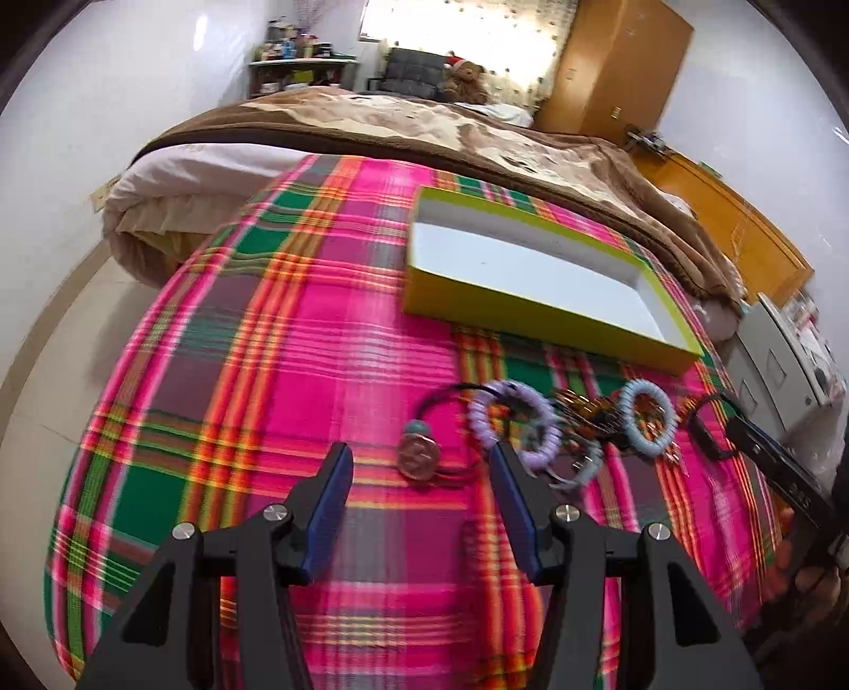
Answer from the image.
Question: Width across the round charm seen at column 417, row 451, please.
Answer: About 2 cm.

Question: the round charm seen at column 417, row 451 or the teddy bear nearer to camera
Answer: The round charm.

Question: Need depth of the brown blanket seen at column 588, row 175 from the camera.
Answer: About 110 cm.

